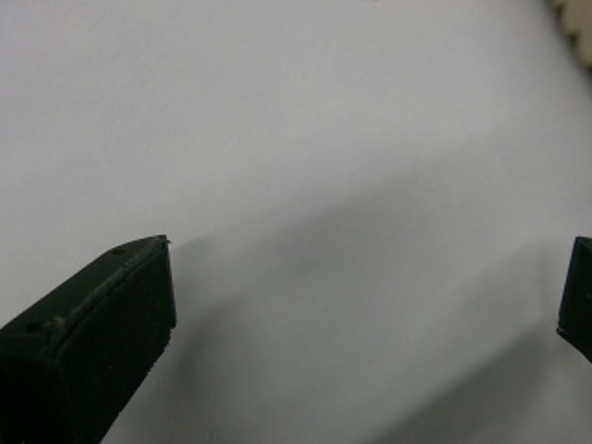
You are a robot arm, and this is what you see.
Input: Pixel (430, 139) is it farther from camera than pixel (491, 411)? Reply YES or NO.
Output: YES.
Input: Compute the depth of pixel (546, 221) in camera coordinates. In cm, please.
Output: Approx. 11.3 centimeters.
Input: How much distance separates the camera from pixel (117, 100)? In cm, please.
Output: Approx. 14.9 centimeters.
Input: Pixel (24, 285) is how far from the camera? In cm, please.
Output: Approx. 11.5 centimeters.
